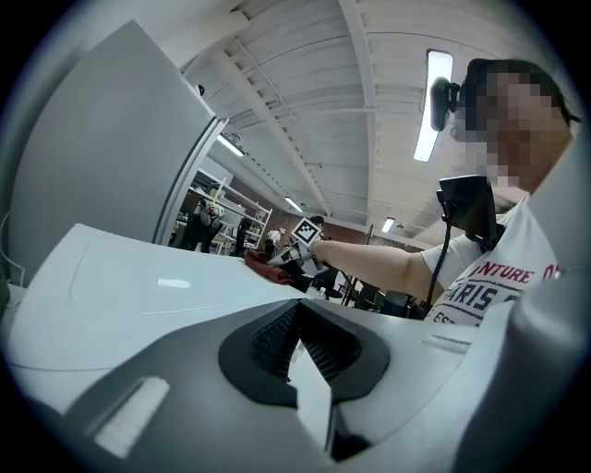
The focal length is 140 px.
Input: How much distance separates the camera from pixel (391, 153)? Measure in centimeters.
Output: 178.7 centimeters
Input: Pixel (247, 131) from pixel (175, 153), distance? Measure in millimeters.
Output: 2837 millimeters
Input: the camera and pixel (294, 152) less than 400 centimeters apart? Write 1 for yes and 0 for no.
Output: 1
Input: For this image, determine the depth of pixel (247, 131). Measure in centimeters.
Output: 242.8 centimeters
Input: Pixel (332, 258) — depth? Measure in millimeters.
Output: 374 millimeters
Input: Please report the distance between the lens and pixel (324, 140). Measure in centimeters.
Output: 213.9 centimeters
